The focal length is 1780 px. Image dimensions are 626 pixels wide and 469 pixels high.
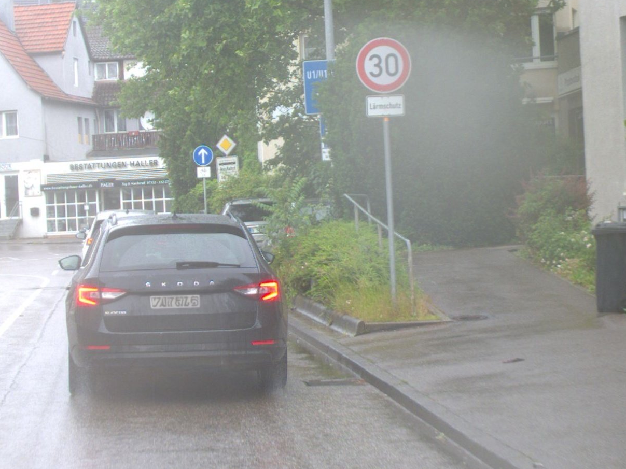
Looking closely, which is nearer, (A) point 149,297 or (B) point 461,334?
(A) point 149,297

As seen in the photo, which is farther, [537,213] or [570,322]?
[537,213]

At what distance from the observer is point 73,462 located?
11.1m

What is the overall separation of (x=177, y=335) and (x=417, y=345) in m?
4.99

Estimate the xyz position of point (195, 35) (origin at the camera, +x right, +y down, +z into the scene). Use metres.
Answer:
(-2.28, -3.85, 34.59)

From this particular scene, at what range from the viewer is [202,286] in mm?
13214

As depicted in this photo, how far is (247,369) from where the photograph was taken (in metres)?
13.3

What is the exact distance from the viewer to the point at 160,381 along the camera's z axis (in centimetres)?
1332

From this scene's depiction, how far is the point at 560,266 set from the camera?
23039mm

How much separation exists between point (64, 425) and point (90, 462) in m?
2.12

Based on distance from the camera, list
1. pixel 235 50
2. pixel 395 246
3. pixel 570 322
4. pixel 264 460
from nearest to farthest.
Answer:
pixel 264 460 → pixel 570 322 → pixel 395 246 → pixel 235 50

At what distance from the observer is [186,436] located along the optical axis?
1283 cm

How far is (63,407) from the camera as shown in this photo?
13789 millimetres

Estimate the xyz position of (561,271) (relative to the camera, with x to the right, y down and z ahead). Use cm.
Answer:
(314, 46, 2250)

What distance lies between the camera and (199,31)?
3257 cm

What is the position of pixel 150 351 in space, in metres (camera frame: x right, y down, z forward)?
(-1.21, 0.86, 13.14)

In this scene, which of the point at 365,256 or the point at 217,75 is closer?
the point at 365,256

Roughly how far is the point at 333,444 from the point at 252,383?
967 millimetres

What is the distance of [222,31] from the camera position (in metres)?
32.2

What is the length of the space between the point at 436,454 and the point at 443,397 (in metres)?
2.25

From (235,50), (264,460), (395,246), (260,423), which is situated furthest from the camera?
(235,50)

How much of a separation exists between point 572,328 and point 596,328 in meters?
0.29

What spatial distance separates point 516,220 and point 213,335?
1439 centimetres
